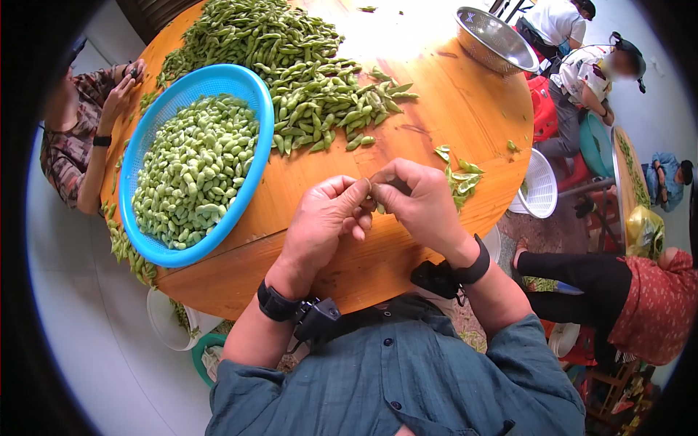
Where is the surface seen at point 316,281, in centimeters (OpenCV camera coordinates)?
(-6.8, 8.5, 28.9)

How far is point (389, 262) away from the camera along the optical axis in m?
0.306

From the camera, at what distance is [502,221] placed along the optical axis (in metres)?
1.153

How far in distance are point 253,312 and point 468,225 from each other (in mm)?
323

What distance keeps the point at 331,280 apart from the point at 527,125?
511 mm

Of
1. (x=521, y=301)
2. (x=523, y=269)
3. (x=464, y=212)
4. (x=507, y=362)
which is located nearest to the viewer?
(x=507, y=362)

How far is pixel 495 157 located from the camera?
0.343m

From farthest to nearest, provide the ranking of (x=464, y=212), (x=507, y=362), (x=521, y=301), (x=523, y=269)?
(x=523, y=269)
(x=464, y=212)
(x=521, y=301)
(x=507, y=362)

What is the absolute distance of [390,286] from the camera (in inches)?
12.02

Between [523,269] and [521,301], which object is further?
[523,269]

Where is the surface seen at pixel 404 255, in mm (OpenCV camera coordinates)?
(54, 54, 312)

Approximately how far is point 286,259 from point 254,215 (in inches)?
4.39

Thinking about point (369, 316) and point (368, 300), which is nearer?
point (368, 300)

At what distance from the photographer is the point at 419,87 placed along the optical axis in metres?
0.344

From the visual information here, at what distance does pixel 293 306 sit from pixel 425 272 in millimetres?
161

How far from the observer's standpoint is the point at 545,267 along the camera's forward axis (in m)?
0.948

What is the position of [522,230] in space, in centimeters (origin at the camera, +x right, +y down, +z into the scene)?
(100.5, 7.8, 118.8)

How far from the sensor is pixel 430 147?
1.078 feet

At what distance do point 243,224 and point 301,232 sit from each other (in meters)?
0.125

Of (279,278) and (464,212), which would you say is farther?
(464,212)

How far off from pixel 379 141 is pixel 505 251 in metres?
1.207

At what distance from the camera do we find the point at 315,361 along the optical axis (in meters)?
0.253

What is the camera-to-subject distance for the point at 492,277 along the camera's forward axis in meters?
0.236
